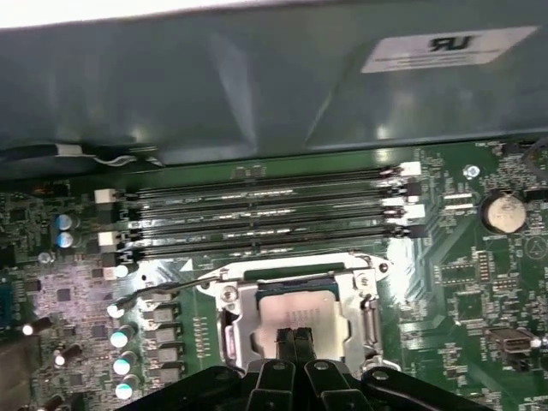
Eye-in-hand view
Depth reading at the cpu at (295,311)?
roughly 17.3 cm
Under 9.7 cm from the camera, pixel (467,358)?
nope
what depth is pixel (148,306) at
roughly 17.9 cm
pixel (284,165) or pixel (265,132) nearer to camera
pixel (265,132)
